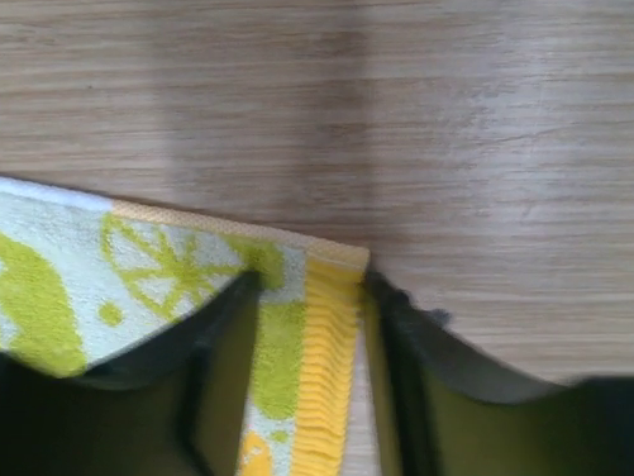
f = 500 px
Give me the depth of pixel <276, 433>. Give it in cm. Roughly 18.7 cm.
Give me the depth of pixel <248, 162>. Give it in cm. Roughly 13.5 cm.
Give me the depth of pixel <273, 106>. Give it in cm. Roughly 12.7 cm.
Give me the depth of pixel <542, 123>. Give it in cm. Roughly 12.5 cm.
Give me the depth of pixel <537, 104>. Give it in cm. Roughly 12.2 cm.
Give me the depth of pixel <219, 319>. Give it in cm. Roughly 10.1 cm.
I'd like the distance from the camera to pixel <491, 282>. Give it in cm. Its depth is about 14.9 cm.
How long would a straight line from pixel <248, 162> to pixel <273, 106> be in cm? Around 1.7 cm, point to point.
